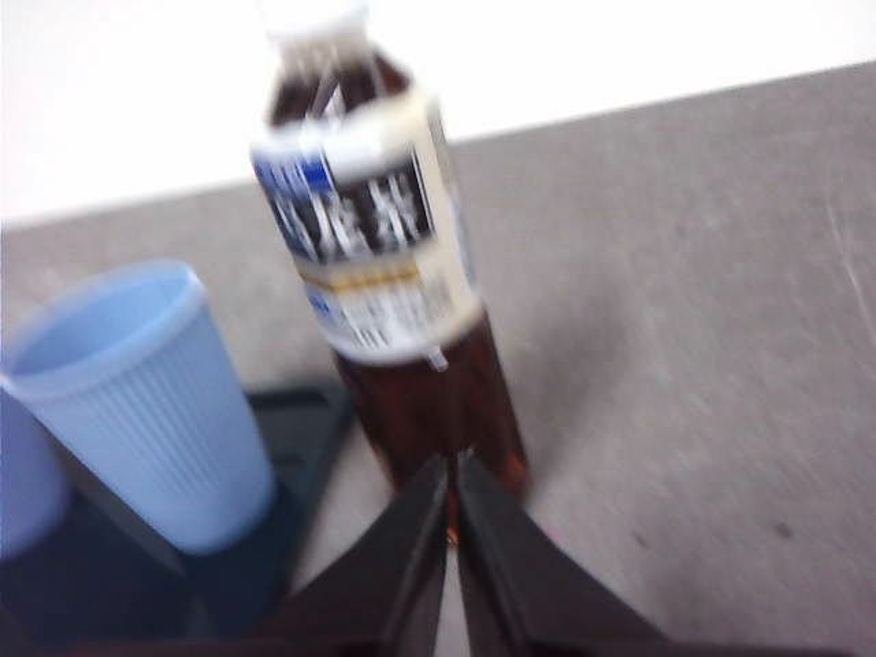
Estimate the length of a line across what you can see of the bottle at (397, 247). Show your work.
Actual size ≈ 5.8 cm
Opposite edges: (298, 273), (463, 231)
Size in pixels = √((463 − 298)² + (273 − 231)²) = 170 px
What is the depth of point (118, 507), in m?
0.32
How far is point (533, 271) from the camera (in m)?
0.42
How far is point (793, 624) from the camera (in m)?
0.20
